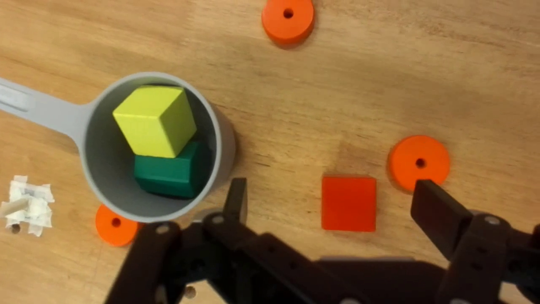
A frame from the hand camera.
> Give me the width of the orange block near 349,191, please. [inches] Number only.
1.3
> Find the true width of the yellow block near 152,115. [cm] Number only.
4.2
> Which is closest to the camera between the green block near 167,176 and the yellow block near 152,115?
yellow block
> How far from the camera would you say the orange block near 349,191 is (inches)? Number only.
7.5
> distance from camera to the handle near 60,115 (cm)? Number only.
18.6
